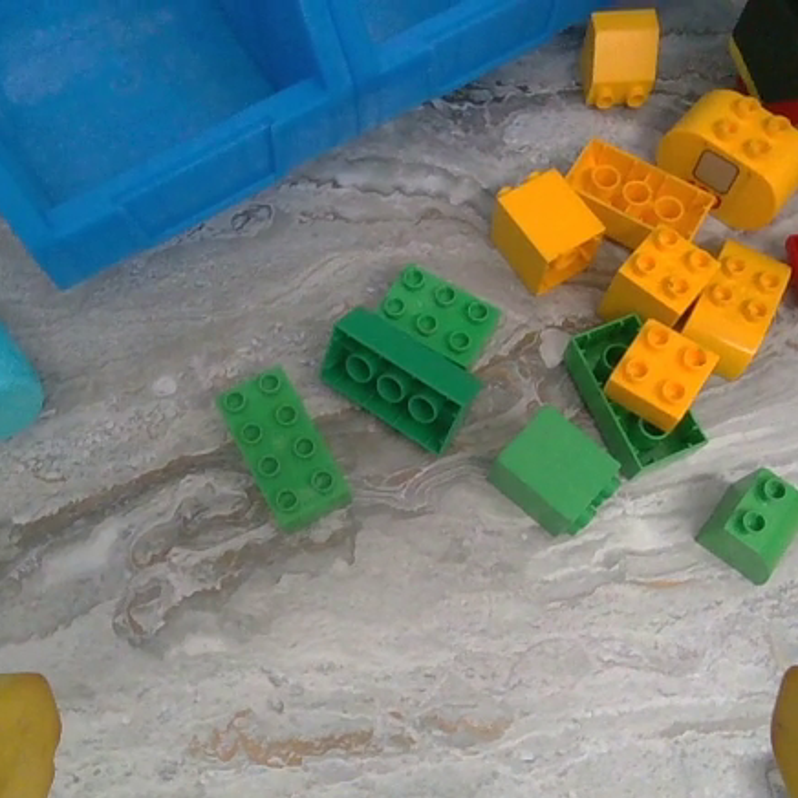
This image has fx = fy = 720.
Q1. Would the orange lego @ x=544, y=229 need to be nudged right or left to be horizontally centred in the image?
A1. left

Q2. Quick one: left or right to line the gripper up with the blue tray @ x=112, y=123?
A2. left

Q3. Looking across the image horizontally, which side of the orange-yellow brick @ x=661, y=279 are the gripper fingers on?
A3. left

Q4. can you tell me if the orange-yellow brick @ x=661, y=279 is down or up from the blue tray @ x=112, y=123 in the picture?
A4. down

